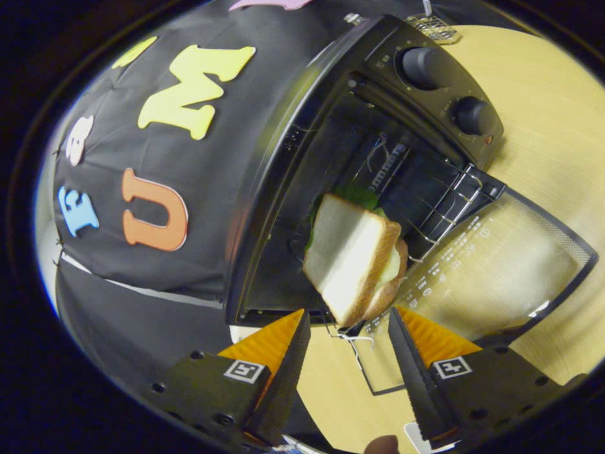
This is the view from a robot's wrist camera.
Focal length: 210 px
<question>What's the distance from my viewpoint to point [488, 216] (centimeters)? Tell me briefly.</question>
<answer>I'd estimate 13.2 cm.</answer>
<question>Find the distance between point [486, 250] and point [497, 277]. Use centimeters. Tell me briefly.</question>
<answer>Around 3.1 cm, point to point.</answer>
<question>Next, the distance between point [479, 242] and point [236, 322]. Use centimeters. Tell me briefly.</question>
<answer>The distance is about 25.2 cm.</answer>
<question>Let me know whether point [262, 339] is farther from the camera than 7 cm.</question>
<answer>yep</answer>
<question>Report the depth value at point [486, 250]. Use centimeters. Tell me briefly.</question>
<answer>About 12.9 cm from the camera.</answer>
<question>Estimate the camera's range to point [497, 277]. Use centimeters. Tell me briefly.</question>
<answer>11.2 cm, roughly.</answer>
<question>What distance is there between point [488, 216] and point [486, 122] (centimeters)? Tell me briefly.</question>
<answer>About 9.9 cm, straight-line.</answer>
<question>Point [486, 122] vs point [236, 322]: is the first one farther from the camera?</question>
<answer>nope</answer>
